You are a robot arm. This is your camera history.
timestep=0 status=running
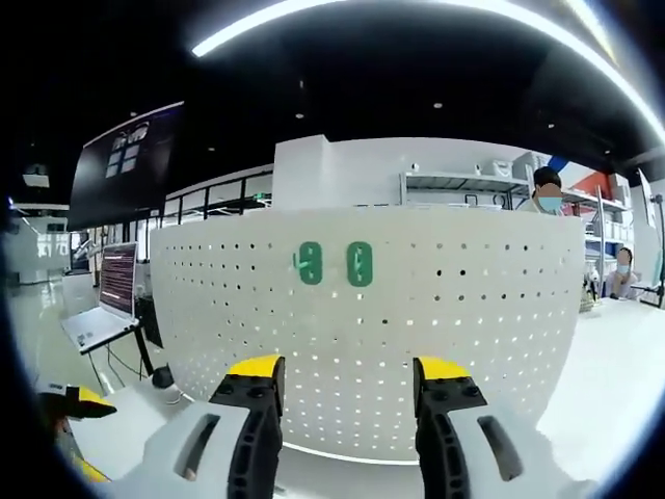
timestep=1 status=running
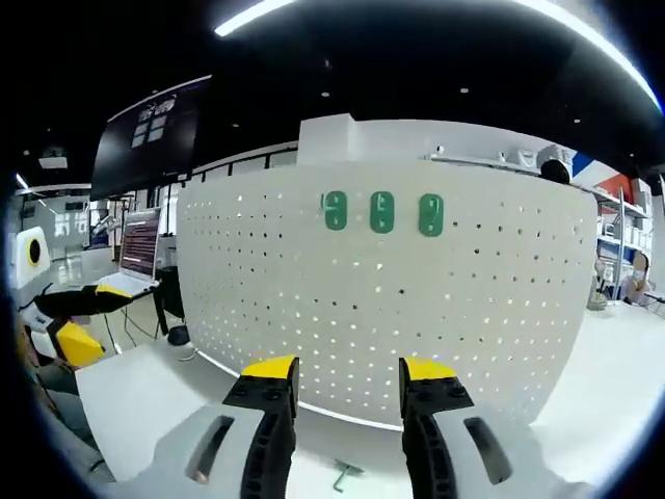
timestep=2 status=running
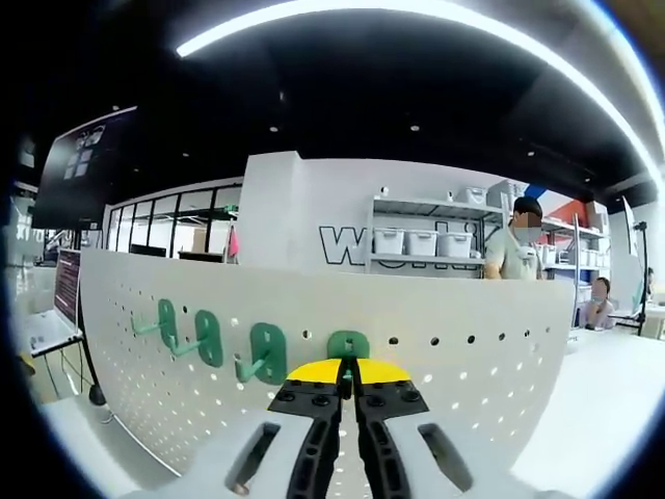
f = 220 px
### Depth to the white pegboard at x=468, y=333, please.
11.5 centimeters

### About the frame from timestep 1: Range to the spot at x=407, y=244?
22.1 centimeters

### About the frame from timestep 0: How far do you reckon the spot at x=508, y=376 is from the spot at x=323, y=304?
24.6 centimeters

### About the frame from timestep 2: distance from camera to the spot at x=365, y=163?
268.3 centimeters

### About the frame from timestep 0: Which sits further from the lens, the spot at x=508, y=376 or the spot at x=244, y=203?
the spot at x=244, y=203

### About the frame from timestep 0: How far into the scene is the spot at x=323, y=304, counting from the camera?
22.7 centimeters

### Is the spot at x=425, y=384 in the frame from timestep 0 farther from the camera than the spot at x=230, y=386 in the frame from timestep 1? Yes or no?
no

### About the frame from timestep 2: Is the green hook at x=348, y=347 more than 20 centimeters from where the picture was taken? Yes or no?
no

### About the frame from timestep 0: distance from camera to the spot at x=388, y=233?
20.8 centimeters

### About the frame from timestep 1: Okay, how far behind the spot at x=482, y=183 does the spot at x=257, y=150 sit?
348.1 centimeters

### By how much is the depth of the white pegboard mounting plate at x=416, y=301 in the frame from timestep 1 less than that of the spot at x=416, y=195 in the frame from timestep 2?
234.6 centimeters

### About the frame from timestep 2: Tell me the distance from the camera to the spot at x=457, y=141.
213.2 centimeters

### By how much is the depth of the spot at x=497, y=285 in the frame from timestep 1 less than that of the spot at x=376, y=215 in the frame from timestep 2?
239.6 centimeters

